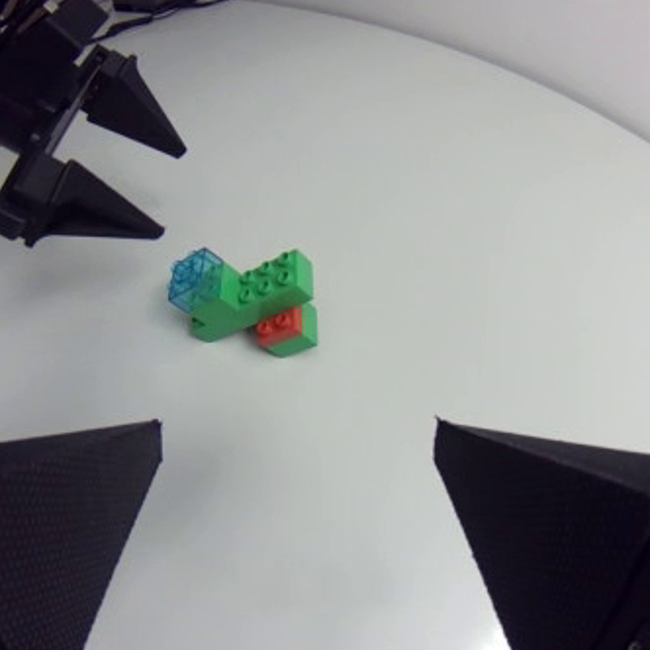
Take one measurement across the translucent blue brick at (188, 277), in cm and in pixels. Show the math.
True size ≈ 4.3 cm
Edges: (171, 303), (207, 249)
Size in pixels = √((207 − 171)² + (303 − 249)²) = 65 px
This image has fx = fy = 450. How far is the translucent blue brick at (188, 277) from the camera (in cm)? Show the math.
Depth = focal length × true size ÷ size in pixels = 450 × 4.3 ÷ 65 = 29.8 cm
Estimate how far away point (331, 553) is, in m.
0.244
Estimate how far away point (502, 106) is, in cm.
50.5
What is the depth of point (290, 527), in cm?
25.5
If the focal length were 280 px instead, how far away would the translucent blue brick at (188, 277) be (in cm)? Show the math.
Depth = focal length × true size ÷ size in pixels = 280 × 4.3 ÷ 65 = 18.5 cm
